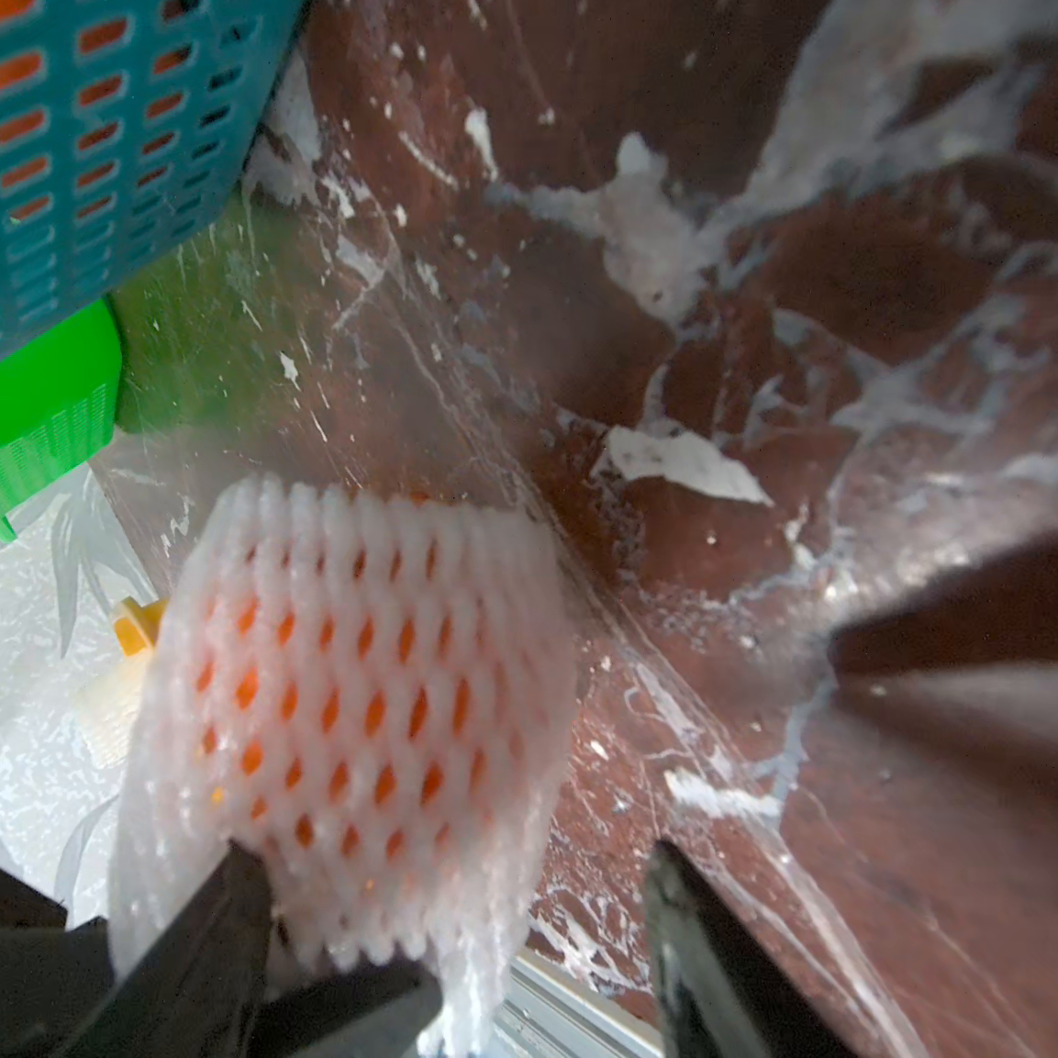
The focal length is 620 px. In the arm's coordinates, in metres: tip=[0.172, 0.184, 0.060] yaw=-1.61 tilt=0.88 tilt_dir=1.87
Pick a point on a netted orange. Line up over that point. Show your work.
Netted orange: pixel (370, 710)
Where the gripper would land: (480, 837)
Offset right in the picture ≈ -0.019 m
Offset up in the picture ≈ 0.017 m
Picture right, in the arm's axes = (cos(yaw), sin(yaw)) = (cos(-1.61), sin(-1.61)) = (-0.039, -0.999)
Picture up, in the arm's axes = (-sin(yaw), cos(yaw)) = (0.999, -0.039)
Move = offset right × picture right + offset up × picture up = -0.019 × (-0.039, -0.999) + 0.017 × (0.999, -0.039) = (0.018, 0.018) m
Goal = tip + move = (0.172, 0.184) + (0.018, 0.018) = (0.190, 0.202) m
Length of the move = √(0.018² + 0.018²) = 0.025 m
Already lined up (within 0.02 m)? 0.025 ≥ 0.02, so no
